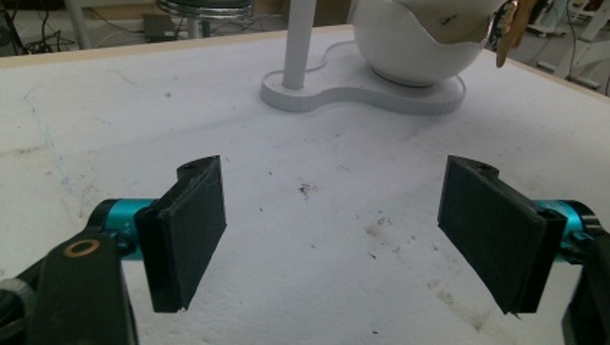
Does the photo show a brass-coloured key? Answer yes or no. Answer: no
